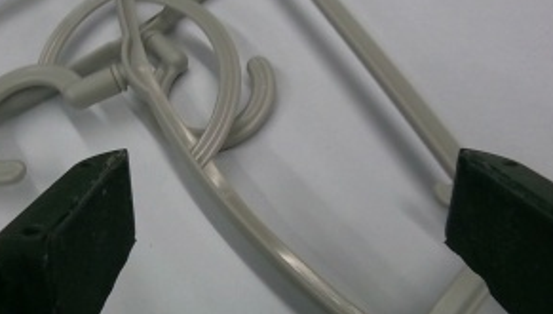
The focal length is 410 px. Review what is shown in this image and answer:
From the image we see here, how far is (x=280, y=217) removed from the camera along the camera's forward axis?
166 millimetres

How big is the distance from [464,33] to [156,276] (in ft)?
0.615

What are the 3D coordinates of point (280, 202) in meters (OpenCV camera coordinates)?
(0.001, 0.019, 0.170)

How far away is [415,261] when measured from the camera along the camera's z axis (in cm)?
15.5

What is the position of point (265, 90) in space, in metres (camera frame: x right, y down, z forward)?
(-0.006, -0.032, 0.196)

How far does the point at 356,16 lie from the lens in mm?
225

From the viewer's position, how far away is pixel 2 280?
0.062 m

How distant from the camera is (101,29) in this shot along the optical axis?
22.9 centimetres

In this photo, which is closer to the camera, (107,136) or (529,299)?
(529,299)

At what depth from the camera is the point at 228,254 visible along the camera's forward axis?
0.524ft

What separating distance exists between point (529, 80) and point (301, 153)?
11.2 cm

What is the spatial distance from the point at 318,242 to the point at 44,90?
0.499ft

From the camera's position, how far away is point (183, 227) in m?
0.166

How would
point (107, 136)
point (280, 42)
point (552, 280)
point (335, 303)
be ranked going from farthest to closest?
1. point (280, 42)
2. point (107, 136)
3. point (335, 303)
4. point (552, 280)

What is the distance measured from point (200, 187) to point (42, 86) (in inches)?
3.87

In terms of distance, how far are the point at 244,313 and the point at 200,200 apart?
0.160ft

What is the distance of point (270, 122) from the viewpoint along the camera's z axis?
0.191 m

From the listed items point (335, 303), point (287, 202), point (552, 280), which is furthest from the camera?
point (287, 202)

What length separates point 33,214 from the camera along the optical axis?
6.8cm

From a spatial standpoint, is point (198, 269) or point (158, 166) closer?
point (198, 269)

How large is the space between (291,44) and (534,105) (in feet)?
0.381

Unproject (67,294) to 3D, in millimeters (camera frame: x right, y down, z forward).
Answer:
(-34, 22, 66)

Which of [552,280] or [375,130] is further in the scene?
[375,130]
